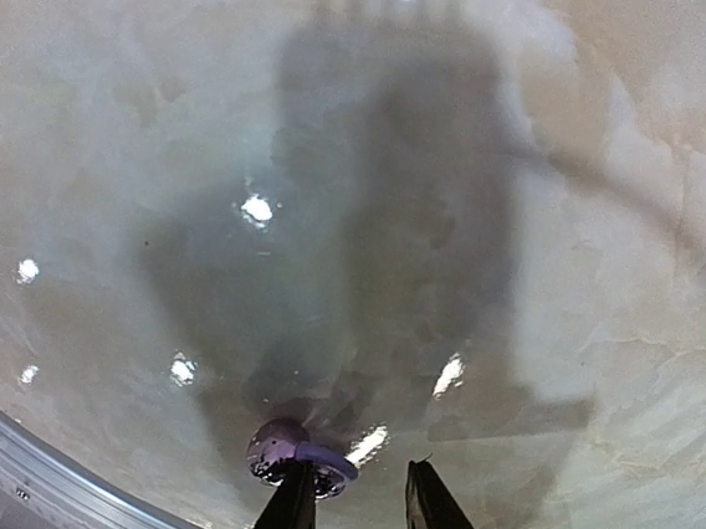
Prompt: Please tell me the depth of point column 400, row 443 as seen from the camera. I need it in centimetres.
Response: 10.7 centimetres

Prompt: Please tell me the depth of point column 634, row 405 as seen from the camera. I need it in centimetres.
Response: 9.3 centimetres

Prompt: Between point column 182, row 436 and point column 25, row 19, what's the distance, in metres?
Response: 0.121 metres

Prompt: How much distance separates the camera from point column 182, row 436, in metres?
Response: 0.118 metres

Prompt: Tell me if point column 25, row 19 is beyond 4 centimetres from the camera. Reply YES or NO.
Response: YES

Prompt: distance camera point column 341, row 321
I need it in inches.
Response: 3.5 inches

